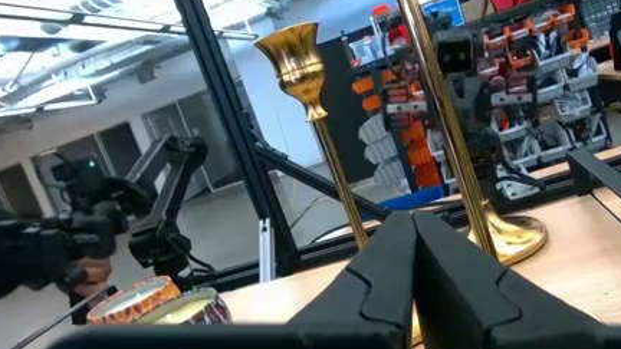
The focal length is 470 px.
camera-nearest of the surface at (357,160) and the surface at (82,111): the surface at (357,160)
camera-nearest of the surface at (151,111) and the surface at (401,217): the surface at (401,217)
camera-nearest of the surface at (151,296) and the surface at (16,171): the surface at (151,296)
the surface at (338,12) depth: 4.94 meters
